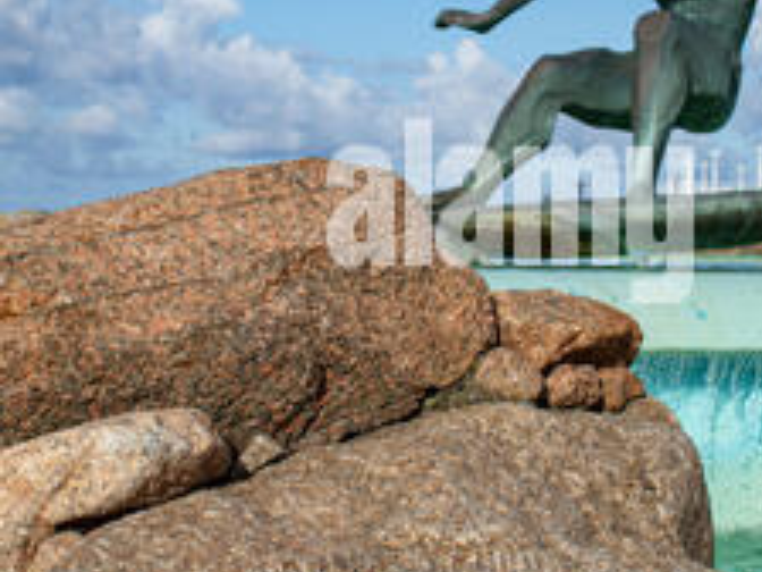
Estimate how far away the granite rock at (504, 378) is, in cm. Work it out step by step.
Edge pixels: (473, 378), (542, 378)
Actual size ≈ 19.9 cm
Size in the image = 542 - 473 = 69 px
Focal length ≈ 1690 px
Depth = focal length * actual size / size in the image = 1690 * 19.9 / 69 = 487.4 cm
